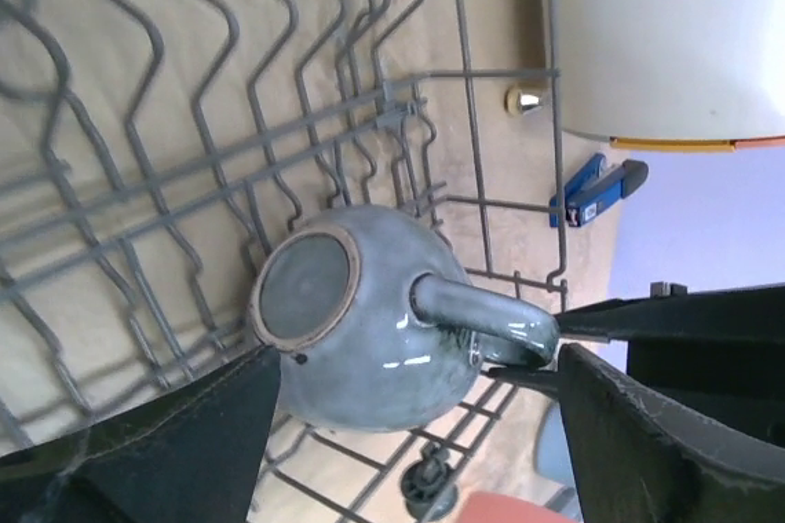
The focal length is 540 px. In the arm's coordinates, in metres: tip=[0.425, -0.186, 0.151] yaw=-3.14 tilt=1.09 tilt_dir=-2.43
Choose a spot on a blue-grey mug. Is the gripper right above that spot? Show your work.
Blue-grey mug: at (383, 332)
Going straight down, the gripper lands at: (157, 283)
Error right in the picture ~ 0.026 m
Error up in the picture ~ -0.008 m
Picture right, in the arm's axes = (cos(yaw), sin(yaw)) = (cos(-3.14), sin(-3.14)) = (-1.000, -0.002)
Picture up, in the arm's axes = (-sin(yaw), cos(yaw)) = (0.002, -1.000)
Move = error right * picture right + error up * picture up = 0.026 * (-1.000, -0.002) + (-0.008) * (0.002, -1.000) = (-0.026, 0.008) m
Goal = tip + move = (0.425, -0.186) + (-0.026, 0.008) = (0.399, -0.178) m
Distance to move = sqrt((-0.026)**2 + 0.008**2) = 0.027 m
Lined up (within 0.02 m)? 0.027 >= 0.02, so no
